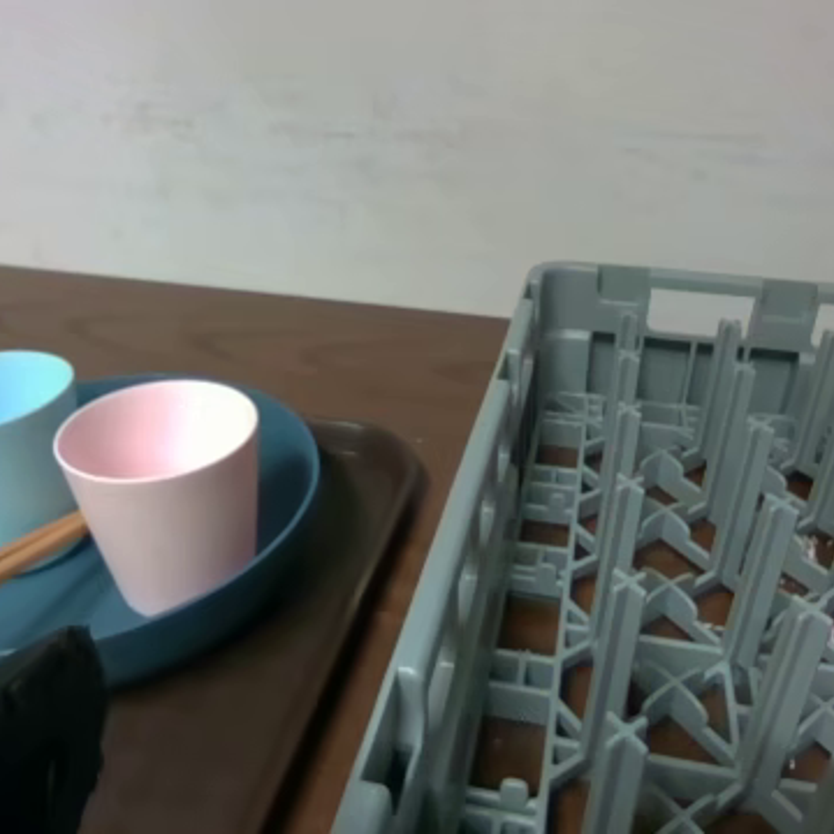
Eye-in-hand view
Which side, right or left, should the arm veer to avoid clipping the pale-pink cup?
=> right
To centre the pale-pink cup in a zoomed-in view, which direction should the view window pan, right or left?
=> left
